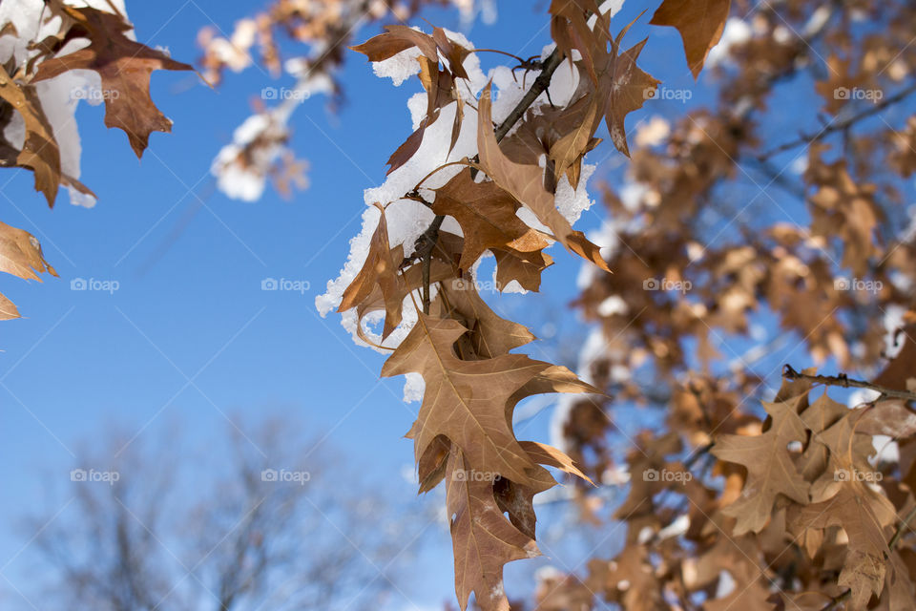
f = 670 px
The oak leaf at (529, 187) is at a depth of 33.5 centimeters.
